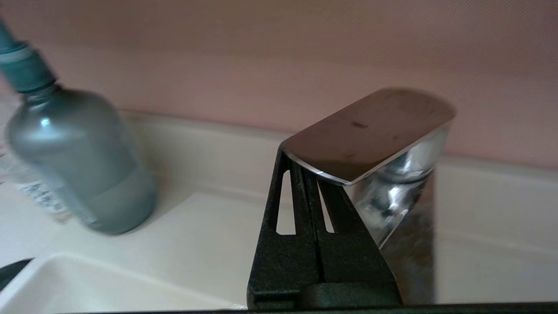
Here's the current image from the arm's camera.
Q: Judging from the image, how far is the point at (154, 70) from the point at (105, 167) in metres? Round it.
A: 0.10 m.
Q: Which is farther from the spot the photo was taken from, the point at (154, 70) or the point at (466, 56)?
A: The point at (154, 70).
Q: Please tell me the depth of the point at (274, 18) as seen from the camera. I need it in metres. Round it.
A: 0.20 m.
